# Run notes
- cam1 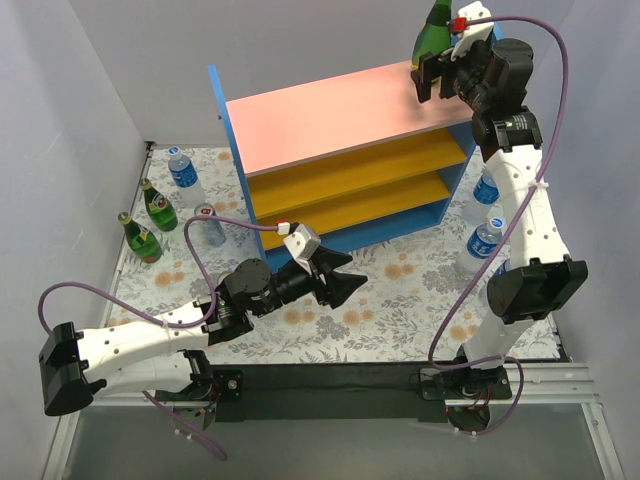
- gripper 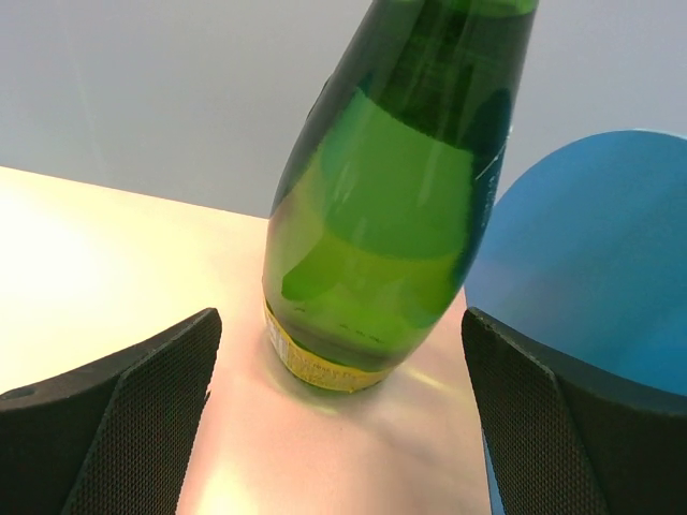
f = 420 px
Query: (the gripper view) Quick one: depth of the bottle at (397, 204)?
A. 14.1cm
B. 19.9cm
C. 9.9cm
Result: C.
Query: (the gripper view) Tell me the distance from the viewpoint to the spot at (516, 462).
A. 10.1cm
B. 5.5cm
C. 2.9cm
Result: A.
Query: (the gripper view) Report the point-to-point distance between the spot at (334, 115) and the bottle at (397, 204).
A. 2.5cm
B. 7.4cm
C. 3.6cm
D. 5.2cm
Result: A.
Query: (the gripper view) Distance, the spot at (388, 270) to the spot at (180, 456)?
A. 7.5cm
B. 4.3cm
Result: A.
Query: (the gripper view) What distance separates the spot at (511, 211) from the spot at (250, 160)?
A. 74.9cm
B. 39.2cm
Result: B.
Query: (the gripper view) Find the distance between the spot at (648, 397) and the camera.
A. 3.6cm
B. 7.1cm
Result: B.
